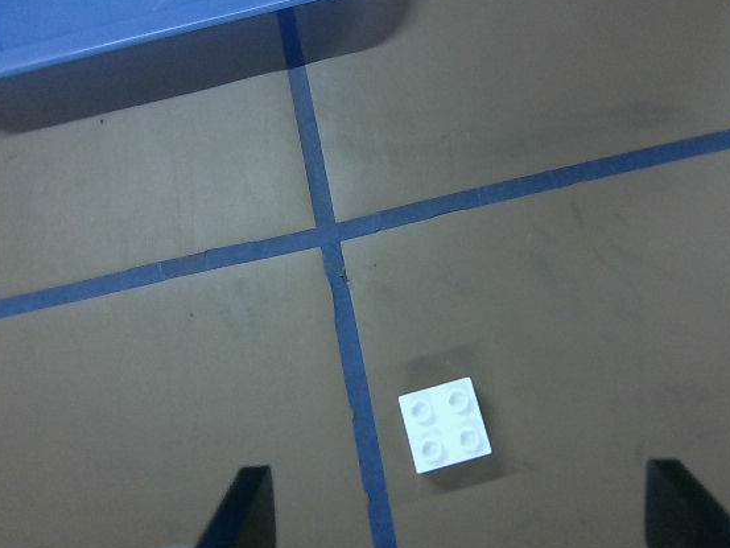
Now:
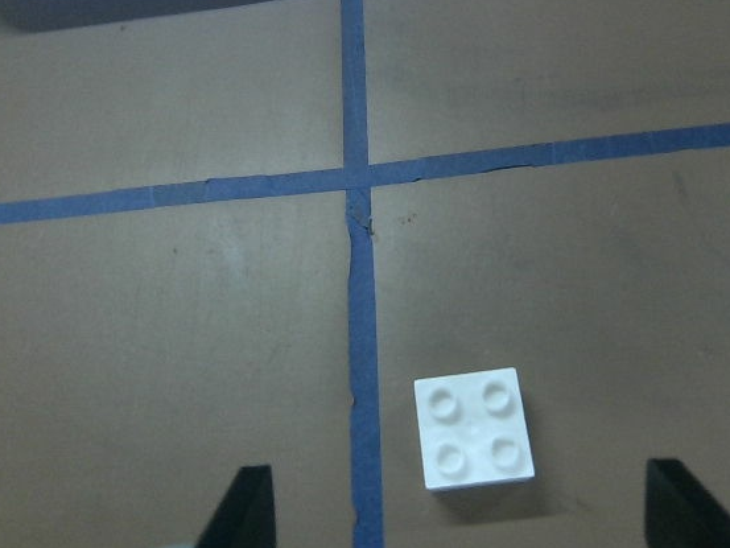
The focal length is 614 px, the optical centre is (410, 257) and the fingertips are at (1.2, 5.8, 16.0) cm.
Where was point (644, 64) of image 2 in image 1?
[540, 112]
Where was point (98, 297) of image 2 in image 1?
[133, 360]
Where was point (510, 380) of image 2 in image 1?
[467, 387]
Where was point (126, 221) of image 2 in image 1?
[144, 294]
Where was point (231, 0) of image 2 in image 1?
[194, 86]
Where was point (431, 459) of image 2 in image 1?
[418, 453]
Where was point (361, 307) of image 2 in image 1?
[347, 341]
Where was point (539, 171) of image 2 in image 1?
[469, 213]
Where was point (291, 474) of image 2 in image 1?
[313, 475]
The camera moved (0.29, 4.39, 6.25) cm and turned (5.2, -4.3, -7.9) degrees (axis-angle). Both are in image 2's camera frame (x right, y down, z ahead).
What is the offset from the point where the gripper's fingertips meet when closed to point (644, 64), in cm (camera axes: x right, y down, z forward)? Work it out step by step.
In image 1: (540, 112)
Lens distortion: small
With the camera's turn undone = (540, 112) rotated by (-5.2, 4.3, 7.9) degrees = (602, 190)
Shift in y = 190 - 64 = 126 px
Pixels from centre = 190 - 257 = -67 px
Depth = (focal length · move down - pixels from centre · move ahead) / shift = (614 · 4.39 - (-67) · 6.25) / 126 = (2695.46 - (-418.75)) / 126 = 3114.21 / 126 = 24.7 cm
Right of the camera = (x - centre x) · depth / focal length = (644 - 410) · 24.7 / 614 = 9.4 cm
Down from the camera = (y - centre y) · depth / focal length = (64 - 257) · 24.7 / 614 = -7.8 cm
From the fingertips = (right, down, depth) - fingertips = (9.4, -7.8, 24.7) - (1.2, 5.8, 16.0) = (8.2, -13.6, 8.7) cm
Would the fingertips close on that exact spot? no
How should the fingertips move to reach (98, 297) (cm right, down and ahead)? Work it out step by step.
In image 1: (133, 360)
Lens distortion: small
With the camera's turn undone = (133, 360) rotated by (-5.2, 4.3, 7.9) degrees = (168, 378)
Shift in y = 378 - 297 = 81 px
Pixels from centre = 378 - 257 = 121 px
Depth = (focal length · move down - pixels from centre · move ahead) / shift = (614 · 4.39 - 121 · 6.25) / 81 = (2695.46 - 756.25) / 81 = 1939.21 / 81 = 23.9 cm
Right of the camera = (x - centre x) · depth / focal length = (98 - 410) · 23.9 / 614 = -12.1 cm
Down from the camera = (y - centre y) · depth / focal length = (297 - 257) · 23.9 / 614 = 1.6 cm
From the fingertips = (right, down, depth) - fingertips = (-12.1, 1.6, 23.9) - (1.2, 5.8, 16.0) = (-13.3, -4.2, 7.9) cm
Would the fingertips close on that exact spot? no
